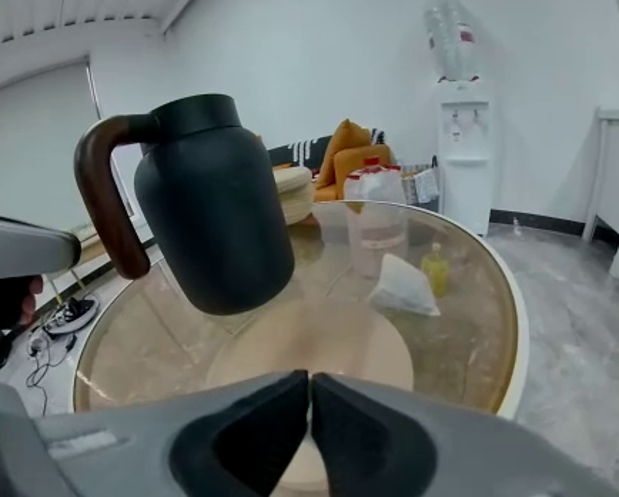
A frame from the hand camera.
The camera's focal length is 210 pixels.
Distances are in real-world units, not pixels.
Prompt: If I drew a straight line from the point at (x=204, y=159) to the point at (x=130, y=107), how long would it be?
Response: roughly 3.20 metres

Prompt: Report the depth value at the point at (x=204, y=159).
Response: roughly 0.14 metres

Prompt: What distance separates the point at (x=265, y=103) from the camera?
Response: roughly 1.81 metres

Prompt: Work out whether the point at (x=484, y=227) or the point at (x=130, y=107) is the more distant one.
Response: the point at (x=130, y=107)

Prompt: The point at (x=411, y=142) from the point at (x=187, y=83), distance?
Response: roughly 2.80 metres

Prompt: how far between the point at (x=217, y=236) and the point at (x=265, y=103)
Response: roughly 2.15 metres

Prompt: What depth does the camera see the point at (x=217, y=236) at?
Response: roughly 0.16 metres

